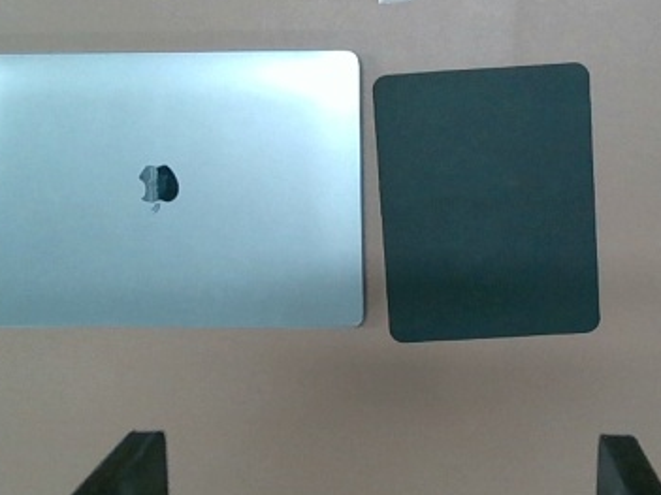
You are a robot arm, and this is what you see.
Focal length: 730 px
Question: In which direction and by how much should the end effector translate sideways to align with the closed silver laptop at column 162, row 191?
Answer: Probably 0.194 m left.

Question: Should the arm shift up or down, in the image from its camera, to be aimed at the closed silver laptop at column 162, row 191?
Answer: Needs to go up.

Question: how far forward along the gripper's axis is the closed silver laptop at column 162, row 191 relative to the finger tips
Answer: Around 0.395 m forward.

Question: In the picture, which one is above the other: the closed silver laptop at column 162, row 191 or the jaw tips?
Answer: The closed silver laptop at column 162, row 191 appears above the jaw tips in the picture.

